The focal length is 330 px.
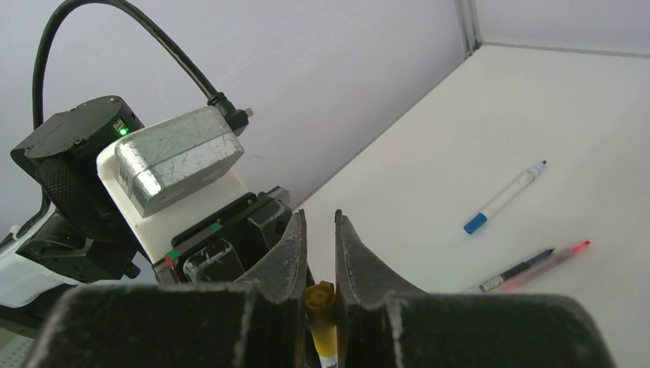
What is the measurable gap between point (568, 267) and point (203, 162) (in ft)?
1.42

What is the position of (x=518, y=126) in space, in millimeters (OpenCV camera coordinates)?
(324, -98, 557)

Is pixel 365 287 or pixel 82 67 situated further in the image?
pixel 82 67

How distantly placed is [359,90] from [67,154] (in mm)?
656

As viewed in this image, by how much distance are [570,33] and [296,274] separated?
788 millimetres

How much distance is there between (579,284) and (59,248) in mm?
494

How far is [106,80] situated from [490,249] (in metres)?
0.61

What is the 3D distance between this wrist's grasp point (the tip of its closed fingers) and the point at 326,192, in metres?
0.51

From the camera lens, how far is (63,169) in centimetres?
16.7

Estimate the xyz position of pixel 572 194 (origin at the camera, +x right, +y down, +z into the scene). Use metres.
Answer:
(0.329, 0.014, 0.441)

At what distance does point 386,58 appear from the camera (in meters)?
0.76

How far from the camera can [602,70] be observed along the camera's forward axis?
55.5 cm

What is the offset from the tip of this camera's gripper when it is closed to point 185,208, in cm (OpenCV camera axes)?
(-6.8, -0.5, 1.2)

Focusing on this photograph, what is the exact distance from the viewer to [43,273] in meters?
0.23

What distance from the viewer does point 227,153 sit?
0.462 feet

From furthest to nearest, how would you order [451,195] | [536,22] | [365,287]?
[536,22], [451,195], [365,287]

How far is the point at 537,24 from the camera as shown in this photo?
665mm

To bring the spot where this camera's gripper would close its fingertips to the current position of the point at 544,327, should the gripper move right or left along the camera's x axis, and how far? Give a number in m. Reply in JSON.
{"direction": "right", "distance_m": 0.023}

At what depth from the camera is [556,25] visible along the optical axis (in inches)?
25.17

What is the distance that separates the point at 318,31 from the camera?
0.65 meters

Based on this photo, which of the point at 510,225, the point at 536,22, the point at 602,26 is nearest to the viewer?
the point at 510,225

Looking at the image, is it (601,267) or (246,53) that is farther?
(246,53)

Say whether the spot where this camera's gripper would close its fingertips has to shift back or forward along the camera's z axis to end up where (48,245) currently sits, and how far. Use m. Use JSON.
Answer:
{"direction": "forward", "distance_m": 0.068}

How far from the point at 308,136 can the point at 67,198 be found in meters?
0.57

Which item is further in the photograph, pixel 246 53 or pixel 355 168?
pixel 355 168

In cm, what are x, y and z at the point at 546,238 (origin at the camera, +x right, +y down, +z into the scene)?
(28.0, 6.9, 41.8)

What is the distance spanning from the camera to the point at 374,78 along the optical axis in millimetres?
765
